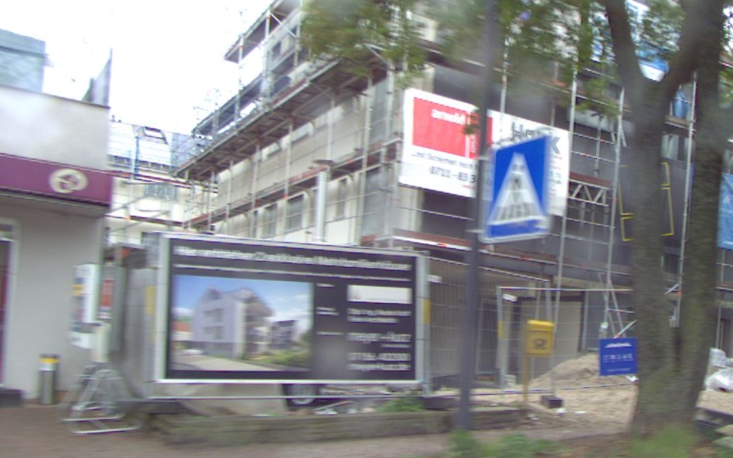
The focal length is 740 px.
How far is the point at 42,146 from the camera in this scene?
37.4 ft

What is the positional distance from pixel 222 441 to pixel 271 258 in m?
2.23

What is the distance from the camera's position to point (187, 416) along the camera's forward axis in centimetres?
780

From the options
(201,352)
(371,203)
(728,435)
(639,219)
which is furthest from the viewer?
(371,203)

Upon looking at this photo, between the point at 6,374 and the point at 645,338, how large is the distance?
887cm

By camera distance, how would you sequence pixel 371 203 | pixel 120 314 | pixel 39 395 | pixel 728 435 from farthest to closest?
1. pixel 371 203
2. pixel 120 314
3. pixel 39 395
4. pixel 728 435

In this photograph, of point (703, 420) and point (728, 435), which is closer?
point (728, 435)

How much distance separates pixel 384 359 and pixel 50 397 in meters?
5.03

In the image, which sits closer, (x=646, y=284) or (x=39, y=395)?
(x=646, y=284)

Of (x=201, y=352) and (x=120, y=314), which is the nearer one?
(x=201, y=352)

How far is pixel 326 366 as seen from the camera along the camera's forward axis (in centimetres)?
905

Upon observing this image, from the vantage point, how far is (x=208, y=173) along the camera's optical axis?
33.7 meters

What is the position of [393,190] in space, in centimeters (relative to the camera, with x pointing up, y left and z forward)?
(85, -67, 1788)

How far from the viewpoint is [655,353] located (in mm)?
7094

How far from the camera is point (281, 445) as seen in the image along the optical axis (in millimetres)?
7597

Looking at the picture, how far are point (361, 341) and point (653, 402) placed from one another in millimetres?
3669

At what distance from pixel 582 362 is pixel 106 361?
9.26 metres

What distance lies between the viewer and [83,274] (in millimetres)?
9369

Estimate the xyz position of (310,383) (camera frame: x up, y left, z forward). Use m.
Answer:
(-2.11, 0.80, 10.46)

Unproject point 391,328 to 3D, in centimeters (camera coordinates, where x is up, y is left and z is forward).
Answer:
(-122, -32, 938)

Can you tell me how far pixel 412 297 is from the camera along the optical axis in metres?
9.58

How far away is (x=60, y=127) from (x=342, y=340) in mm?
5552

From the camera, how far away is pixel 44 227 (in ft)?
37.1
